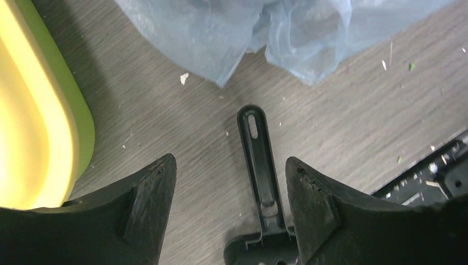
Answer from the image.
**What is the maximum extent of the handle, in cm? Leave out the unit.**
11.1

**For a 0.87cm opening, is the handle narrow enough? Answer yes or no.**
No

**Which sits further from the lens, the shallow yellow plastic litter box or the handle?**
handle

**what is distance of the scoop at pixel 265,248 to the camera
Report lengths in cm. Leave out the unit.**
20.1

